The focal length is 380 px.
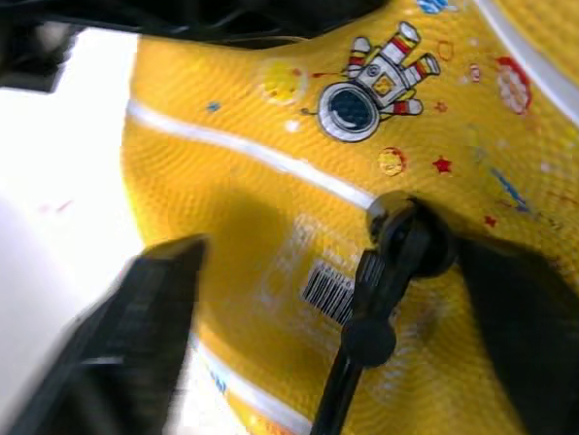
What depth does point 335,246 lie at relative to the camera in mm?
111

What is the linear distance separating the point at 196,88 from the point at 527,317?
0.314 ft

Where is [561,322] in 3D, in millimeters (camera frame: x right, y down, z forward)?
(49, 19, 67)

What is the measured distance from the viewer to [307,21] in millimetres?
82

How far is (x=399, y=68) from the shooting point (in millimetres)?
88

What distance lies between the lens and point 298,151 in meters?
0.109

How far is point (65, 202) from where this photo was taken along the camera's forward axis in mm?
204

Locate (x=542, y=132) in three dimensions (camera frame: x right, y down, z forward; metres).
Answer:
(0.048, -0.016, 0.071)

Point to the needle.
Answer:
[395,239]

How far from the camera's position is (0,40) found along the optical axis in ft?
0.254

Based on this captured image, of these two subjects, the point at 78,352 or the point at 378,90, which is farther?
the point at 378,90

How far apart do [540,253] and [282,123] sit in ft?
0.233

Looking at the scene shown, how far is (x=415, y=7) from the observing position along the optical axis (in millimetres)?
78

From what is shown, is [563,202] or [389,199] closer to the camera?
[563,202]

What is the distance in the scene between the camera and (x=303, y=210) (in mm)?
113

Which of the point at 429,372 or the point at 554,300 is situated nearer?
the point at 554,300

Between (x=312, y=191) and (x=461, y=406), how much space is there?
66mm

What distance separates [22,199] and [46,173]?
18 mm
